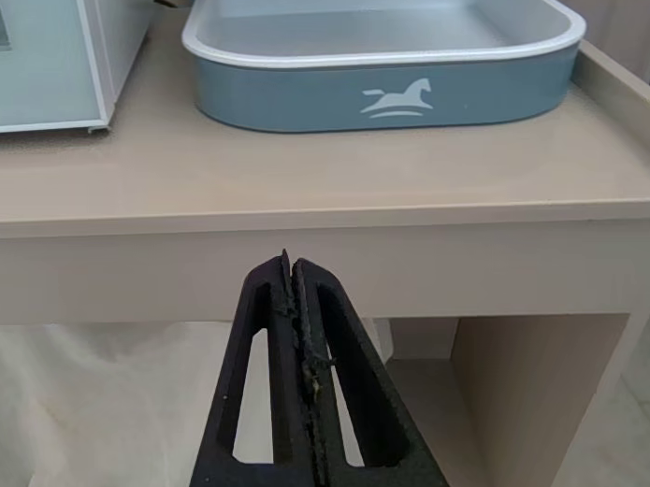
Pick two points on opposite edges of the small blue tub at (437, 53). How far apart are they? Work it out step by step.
Actual span ≈ 30.4 cm
Edge pixels: (193, 53), (576, 53)
Span in pixels = 576 - 193 = 383 px
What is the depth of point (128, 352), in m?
0.646
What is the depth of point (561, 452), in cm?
59.9
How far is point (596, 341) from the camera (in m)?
0.526
